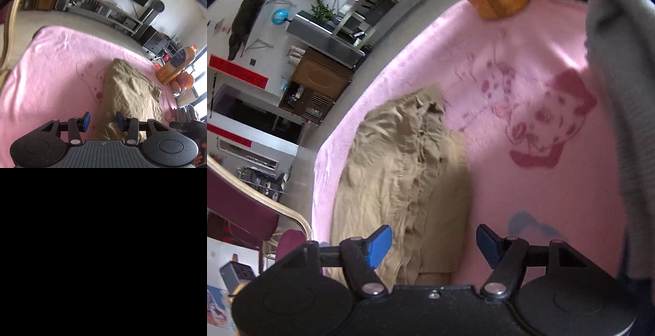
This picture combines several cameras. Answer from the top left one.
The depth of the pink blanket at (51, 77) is 7.5 in.
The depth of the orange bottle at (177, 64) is 13.9 in.
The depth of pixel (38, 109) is 5.7 in.
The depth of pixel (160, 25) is 69.4 in.
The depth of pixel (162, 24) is 67.5 in.
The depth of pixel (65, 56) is 9.6 in.
